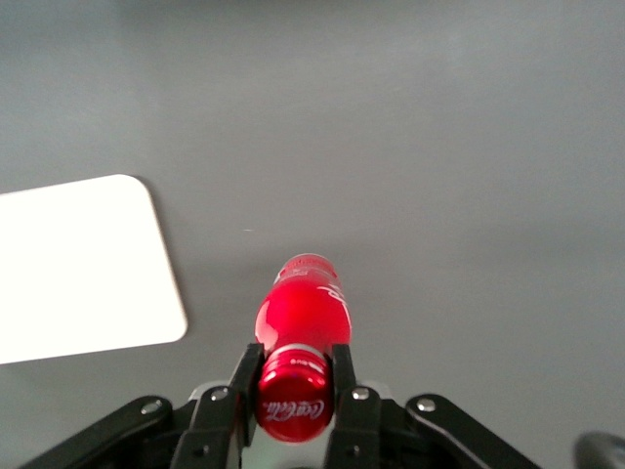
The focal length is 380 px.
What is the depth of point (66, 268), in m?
0.584
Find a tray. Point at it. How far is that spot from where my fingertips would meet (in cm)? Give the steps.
Where the fingertips would meet: pixel (293, 364), depth ≈ 15.5 cm
Tray: pixel (88, 265), depth ≈ 58.0 cm
Ahead = object depth − fingertip depth = 58.0 − 15.5 = 42.5 cm
Right of the fingertips ≈ -34.5 cm
Down from the fingertips ≈ -0.6 cm
Distance = √(ahead² + right² + down²) = √(42.5² + (-34.5)² + (-0.6)²) = 54.7 cm
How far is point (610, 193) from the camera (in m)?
0.512
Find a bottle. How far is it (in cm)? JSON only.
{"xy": [302, 311], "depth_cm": 17.2}
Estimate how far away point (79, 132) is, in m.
0.529
